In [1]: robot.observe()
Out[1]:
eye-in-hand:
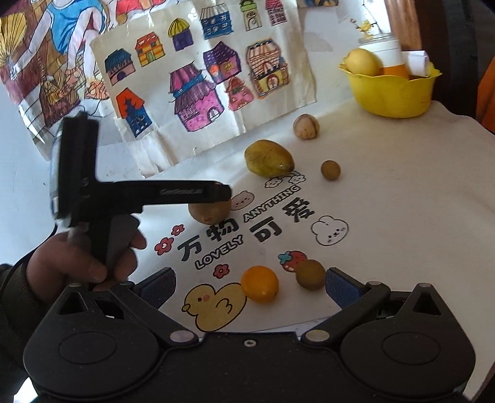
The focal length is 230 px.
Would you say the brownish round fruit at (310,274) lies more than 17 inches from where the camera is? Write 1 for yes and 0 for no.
0
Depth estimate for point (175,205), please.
approximately 14.4 inches
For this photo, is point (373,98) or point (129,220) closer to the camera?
point (129,220)
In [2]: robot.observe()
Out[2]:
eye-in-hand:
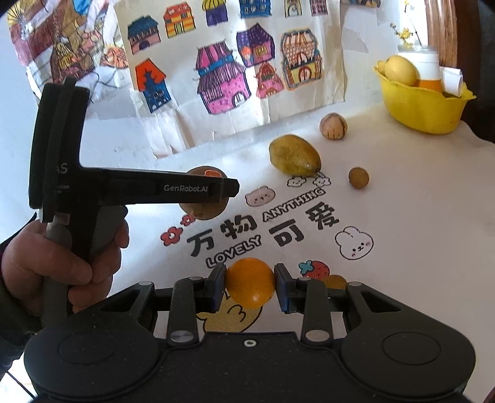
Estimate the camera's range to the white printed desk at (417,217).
approximately 8.7 inches
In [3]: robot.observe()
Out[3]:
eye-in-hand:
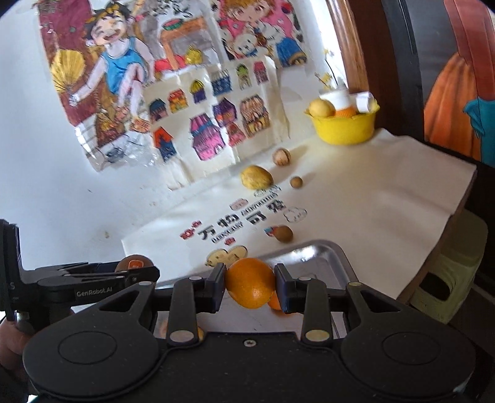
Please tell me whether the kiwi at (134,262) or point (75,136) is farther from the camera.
point (75,136)
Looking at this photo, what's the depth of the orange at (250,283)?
approximately 4.8 inches
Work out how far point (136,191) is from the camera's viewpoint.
approximately 20.0 inches
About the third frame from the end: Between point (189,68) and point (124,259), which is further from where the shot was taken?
point (189,68)
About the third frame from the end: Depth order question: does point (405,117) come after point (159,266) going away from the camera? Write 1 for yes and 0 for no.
1
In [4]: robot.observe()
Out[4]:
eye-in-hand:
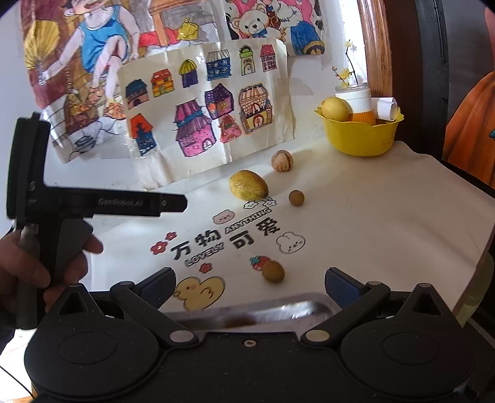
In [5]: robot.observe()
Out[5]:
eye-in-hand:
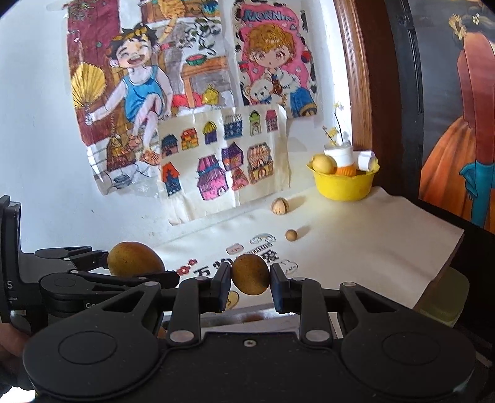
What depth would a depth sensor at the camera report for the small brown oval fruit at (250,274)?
approximately 5.1 inches
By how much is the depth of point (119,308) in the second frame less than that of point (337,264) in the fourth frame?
8.3 inches
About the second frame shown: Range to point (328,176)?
approximately 11.8 inches
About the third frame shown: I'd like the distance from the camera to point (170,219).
approximately 20.9 inches
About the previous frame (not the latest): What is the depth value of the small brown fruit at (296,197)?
approximately 15.1 inches
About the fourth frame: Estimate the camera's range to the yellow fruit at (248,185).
approximately 15.7 inches
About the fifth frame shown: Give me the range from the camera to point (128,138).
approximately 17.6 inches
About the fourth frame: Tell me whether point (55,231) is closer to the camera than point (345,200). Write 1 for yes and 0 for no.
1
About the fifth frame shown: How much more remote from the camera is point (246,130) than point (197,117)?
approximately 3.1 inches
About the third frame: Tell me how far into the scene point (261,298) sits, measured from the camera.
approximately 4.8 inches
